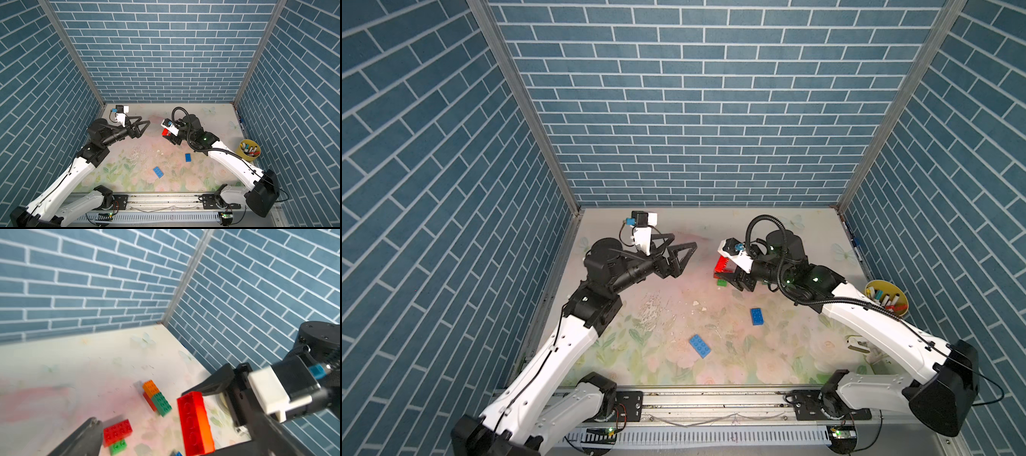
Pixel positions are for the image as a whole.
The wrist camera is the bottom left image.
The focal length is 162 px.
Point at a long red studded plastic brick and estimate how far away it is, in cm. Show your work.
Position in the image: (198, 421)
Opposite edges: (181, 425), (208, 421)
Size in pixels = √((208 - 181)² + (425 - 421)²) = 27 px
Actual size ≈ 3.2 cm
Distance from the camera = focal length × actual size / size in pixels = 162 × 3.2 / 27 = 19.2 cm
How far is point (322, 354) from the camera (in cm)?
18.8
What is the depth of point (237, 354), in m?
0.76
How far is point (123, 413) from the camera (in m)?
0.45
